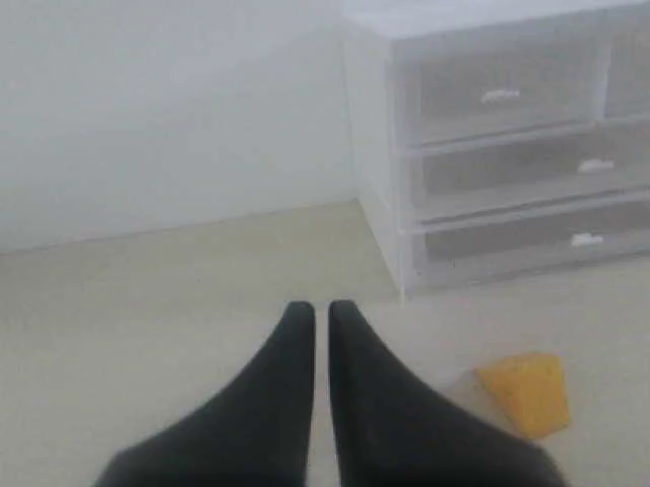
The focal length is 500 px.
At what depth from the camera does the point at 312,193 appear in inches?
26.40

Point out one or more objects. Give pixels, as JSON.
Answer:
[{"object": "yellow sponge", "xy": [526, 392]}]

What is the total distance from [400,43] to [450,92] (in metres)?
0.063

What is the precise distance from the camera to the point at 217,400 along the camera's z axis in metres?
0.071

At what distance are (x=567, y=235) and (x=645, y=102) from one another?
13.0 cm

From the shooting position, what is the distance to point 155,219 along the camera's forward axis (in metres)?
0.663

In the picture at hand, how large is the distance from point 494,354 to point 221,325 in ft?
0.736

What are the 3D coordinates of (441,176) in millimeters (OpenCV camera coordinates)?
(103, -39, 438)

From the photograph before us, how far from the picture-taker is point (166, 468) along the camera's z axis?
51mm

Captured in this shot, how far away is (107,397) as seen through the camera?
14.61 inches

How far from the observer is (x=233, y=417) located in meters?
0.066

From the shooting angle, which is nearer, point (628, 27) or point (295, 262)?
point (628, 27)

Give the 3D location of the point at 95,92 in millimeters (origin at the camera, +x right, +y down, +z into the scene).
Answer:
(-266, -150, 591)

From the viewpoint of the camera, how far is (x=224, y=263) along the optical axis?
54.1 centimetres

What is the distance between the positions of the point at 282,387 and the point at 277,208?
601 mm

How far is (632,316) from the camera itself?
1.276ft

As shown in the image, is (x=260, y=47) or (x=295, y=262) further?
(x=260, y=47)

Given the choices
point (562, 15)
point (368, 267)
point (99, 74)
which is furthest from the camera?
point (99, 74)
